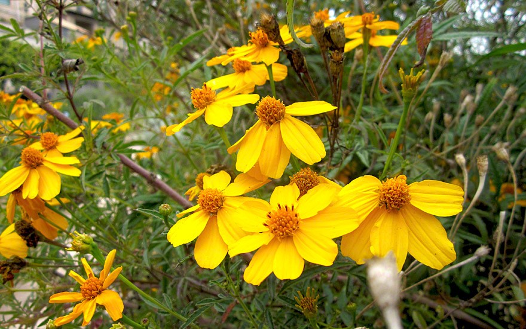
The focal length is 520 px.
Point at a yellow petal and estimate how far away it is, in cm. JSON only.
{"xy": [427, 238], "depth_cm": 16.8}
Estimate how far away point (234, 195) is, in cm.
18.9
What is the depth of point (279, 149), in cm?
18.5
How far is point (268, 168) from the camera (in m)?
0.180
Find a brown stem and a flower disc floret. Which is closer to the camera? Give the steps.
Brown stem: pixel (121, 157), depth ≈ 26.9 cm
Flower disc floret: pixel (283, 221), depth ≈ 16.9 cm
Compare the depths: 16.9 < 26.9
Closer to the camera: flower disc floret
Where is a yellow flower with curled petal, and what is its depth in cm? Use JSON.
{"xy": [293, 232], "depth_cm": 16.9}
